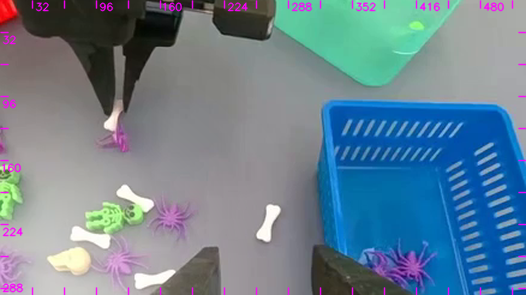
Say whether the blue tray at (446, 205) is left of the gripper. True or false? False
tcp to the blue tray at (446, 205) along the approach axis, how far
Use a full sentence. The approach-axis offset between the TCP and the blue tray at (446, 205) is 0.152 meters.
